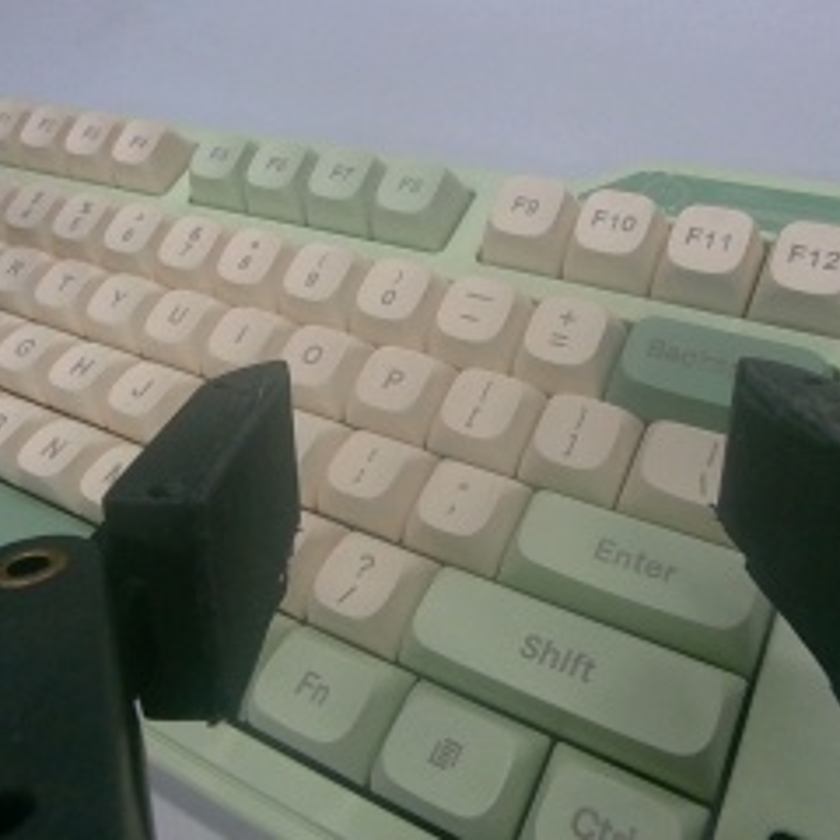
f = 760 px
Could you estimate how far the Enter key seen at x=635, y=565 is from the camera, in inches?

5 inches

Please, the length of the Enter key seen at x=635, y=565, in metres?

0.04 metres

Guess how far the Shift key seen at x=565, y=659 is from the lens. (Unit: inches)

4 inches

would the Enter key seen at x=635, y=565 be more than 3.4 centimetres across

nope

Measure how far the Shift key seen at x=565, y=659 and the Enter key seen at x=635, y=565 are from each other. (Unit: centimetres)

2 centimetres

